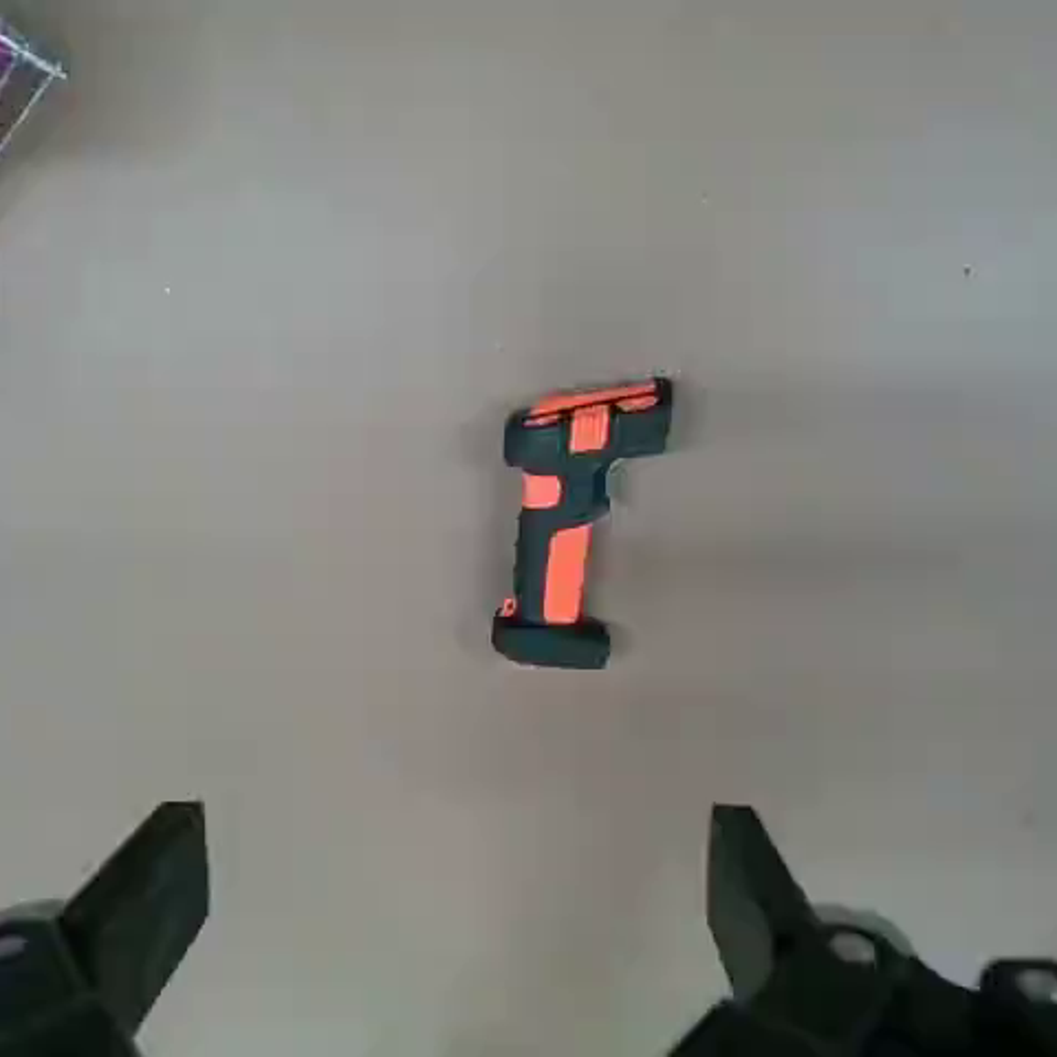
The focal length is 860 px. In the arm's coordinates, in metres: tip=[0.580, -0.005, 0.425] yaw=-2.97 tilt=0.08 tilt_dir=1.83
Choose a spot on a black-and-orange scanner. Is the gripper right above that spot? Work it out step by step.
Black-and-orange scanner: at (569, 522)
Where the gripper would land: (501, 486)
Error right in the image ≈ 0.043 m
Error up in the image ≈ -0.017 m
Image right, in the arm's axes = (cos(yaw), sin(yaw)) = (cos(-2.97), sin(-2.97)) = (-0.985, -0.171)
Image up, in the arm's axes = (-sin(yaw), cos(yaw)) = (0.171, -0.985)
Move = error right · image right + error up · image up = 0.043 · (-0.985, -0.171) + (-0.017) · (0.171, -0.985) = (-0.045, 0.009) m
Target = tip + move = (0.580, -0.005) + (-0.045, 0.009) = (0.535, 0.004) m
Distance to move = √((-0.045)² + 0.009²) = 0.046 m
Lined up (within 0.02 m)? 0.046 ≥ 0.02, so no
